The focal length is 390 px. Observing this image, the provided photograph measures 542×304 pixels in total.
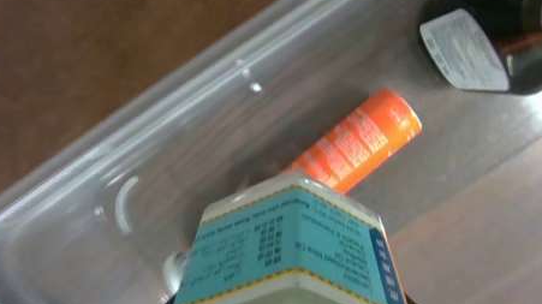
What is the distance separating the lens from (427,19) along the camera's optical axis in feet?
0.584

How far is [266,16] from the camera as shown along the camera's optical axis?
196mm

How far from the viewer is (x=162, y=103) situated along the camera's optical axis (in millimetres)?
204

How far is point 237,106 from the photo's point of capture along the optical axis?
204 mm

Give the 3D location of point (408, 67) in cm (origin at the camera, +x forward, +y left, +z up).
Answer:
(20.0, -7.1, 4.4)

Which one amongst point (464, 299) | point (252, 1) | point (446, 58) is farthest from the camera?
point (464, 299)

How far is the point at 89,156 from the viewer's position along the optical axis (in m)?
0.209

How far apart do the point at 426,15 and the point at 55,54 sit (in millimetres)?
183

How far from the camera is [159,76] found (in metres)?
0.202

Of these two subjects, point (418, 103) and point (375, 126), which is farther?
point (418, 103)

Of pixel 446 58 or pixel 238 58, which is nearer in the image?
pixel 446 58

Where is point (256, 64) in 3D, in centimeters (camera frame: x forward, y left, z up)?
(20.0, 0.7, 4.4)

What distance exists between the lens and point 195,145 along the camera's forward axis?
0.208 metres

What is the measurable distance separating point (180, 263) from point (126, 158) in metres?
0.065

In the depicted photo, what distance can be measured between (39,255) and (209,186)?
0.334ft

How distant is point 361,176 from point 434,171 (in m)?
0.054

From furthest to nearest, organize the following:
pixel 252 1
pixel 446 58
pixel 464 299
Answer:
pixel 464 299 → pixel 252 1 → pixel 446 58

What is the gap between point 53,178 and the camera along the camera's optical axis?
0.693ft

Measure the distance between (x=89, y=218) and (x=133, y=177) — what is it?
0.034m

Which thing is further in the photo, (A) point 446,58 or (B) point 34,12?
(B) point 34,12

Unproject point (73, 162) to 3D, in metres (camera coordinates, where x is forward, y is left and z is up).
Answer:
(0.210, 0.103, -0.006)

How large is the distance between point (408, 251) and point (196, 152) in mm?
131

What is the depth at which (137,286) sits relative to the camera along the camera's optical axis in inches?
8.72
